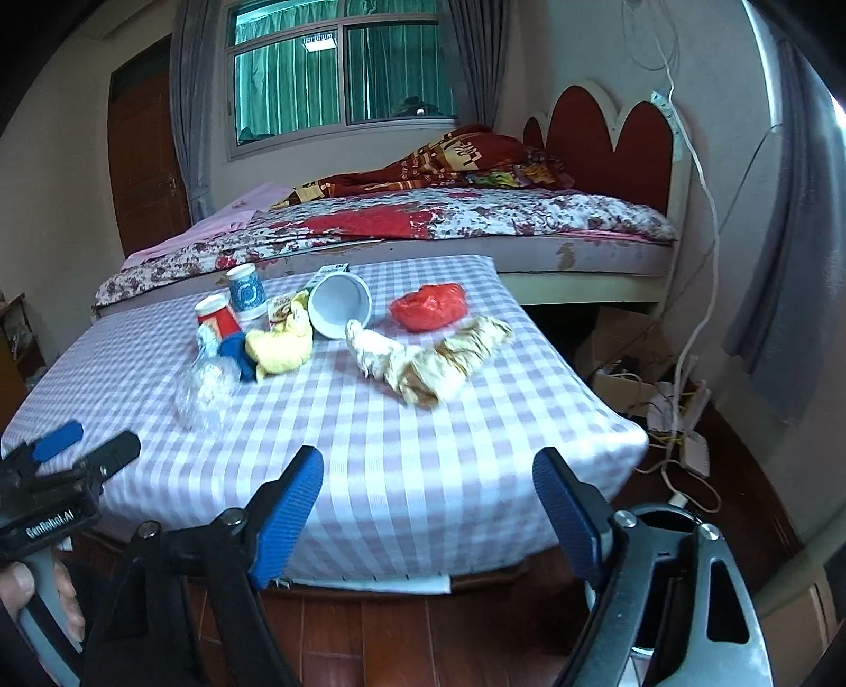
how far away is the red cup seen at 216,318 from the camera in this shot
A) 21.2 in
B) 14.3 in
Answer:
B
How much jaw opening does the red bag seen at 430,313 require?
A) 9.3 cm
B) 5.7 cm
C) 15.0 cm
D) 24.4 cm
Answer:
B
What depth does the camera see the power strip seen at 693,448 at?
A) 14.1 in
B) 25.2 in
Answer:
B
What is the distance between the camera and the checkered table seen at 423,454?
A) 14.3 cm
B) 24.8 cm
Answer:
B
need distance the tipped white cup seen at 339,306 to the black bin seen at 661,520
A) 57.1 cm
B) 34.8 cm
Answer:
A
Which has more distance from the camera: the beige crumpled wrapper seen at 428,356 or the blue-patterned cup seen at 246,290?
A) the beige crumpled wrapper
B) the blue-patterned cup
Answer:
B
